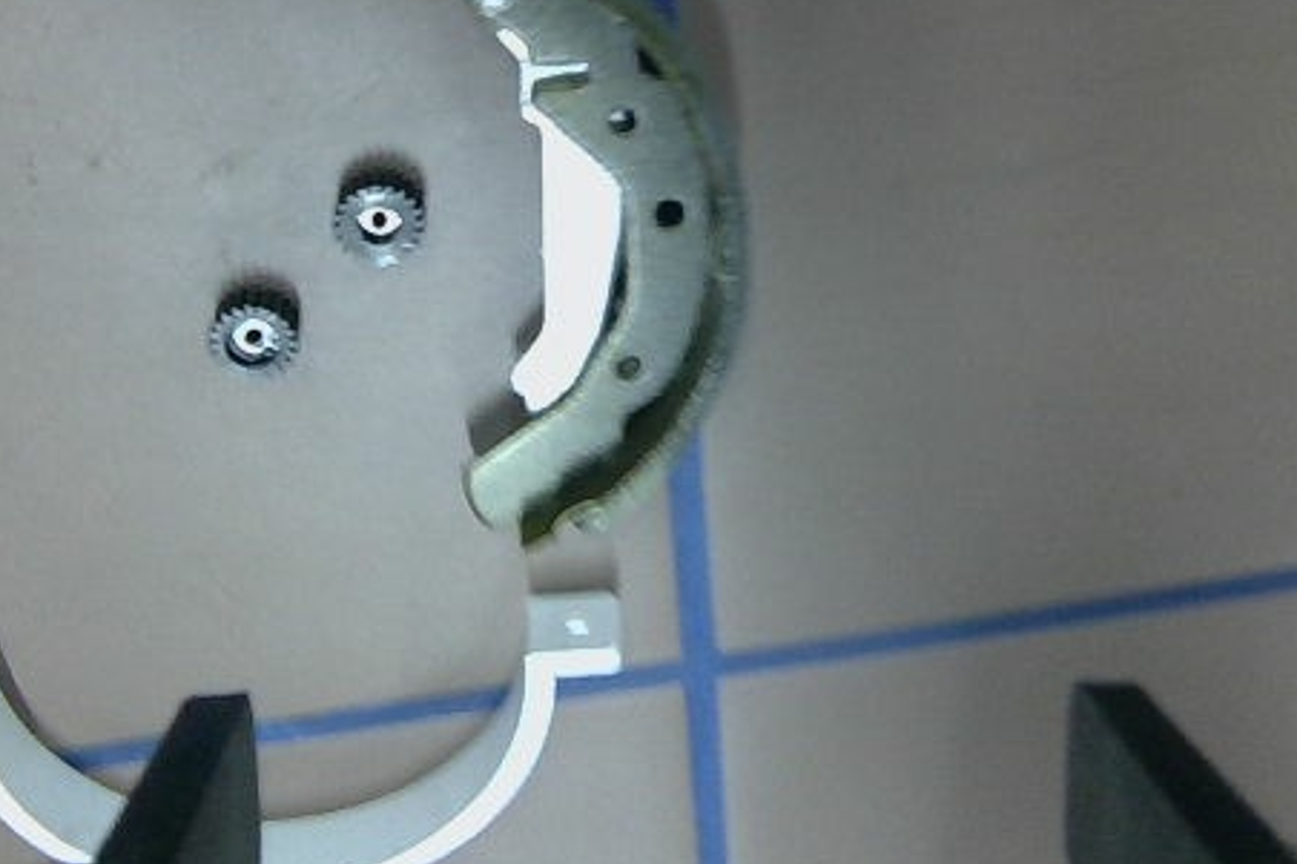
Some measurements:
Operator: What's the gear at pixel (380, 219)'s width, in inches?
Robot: My estimate is 0.8 inches.
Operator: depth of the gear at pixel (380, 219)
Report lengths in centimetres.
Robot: 32.3 centimetres or so.
